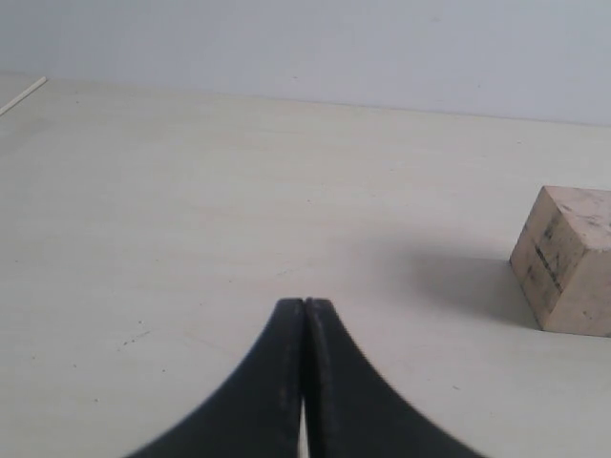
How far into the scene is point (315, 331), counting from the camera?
approx. 0.096 meters
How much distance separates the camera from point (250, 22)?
approx. 0.616 meters
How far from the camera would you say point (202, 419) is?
approx. 0.067 meters
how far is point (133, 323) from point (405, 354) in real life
approx. 0.188 meters
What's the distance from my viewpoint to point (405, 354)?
approx. 0.316 meters
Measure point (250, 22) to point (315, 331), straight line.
approx. 0.588 meters
